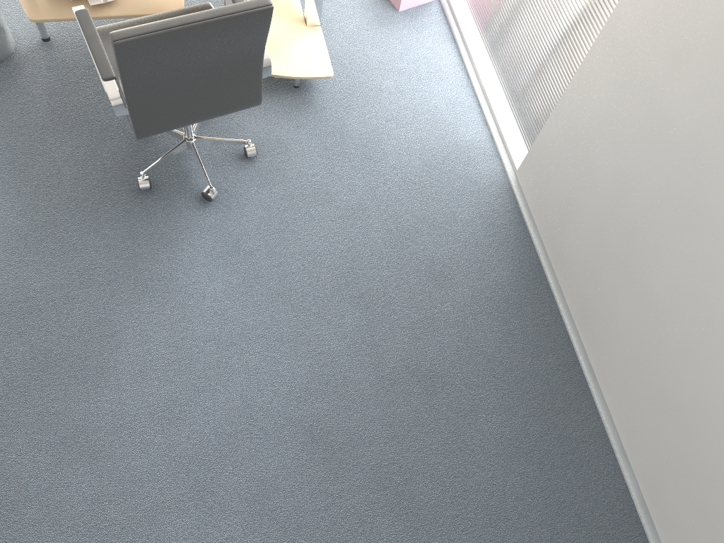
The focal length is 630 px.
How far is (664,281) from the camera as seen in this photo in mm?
2128

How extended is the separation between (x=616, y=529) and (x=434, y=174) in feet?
5.56

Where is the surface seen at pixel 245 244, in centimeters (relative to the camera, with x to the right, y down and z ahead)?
(-50, -12, 270)

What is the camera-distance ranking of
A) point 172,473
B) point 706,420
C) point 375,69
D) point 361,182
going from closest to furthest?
point 706,420 → point 172,473 → point 361,182 → point 375,69

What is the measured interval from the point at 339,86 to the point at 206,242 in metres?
1.10

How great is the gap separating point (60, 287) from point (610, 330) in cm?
219

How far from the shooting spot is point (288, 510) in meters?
2.25

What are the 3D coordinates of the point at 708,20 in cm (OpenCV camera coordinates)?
(99, -72, 180)

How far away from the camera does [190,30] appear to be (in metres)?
1.84

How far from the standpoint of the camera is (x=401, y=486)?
2.34 meters

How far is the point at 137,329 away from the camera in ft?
8.10

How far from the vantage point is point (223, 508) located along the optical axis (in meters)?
2.22

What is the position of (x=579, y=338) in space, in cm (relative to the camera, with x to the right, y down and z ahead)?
(93, 29, 268)

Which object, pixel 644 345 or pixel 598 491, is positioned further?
pixel 598 491

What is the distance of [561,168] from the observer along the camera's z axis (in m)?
2.64

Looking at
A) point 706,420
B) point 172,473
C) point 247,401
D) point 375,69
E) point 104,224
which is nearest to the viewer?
point 706,420

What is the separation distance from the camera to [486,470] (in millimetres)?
2407

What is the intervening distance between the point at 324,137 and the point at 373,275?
2.50 ft

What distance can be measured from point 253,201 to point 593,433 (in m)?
1.74

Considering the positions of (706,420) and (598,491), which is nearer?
(706,420)

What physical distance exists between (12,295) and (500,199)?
215 centimetres

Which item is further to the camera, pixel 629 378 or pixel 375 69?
pixel 375 69

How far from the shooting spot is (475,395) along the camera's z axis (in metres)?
2.54
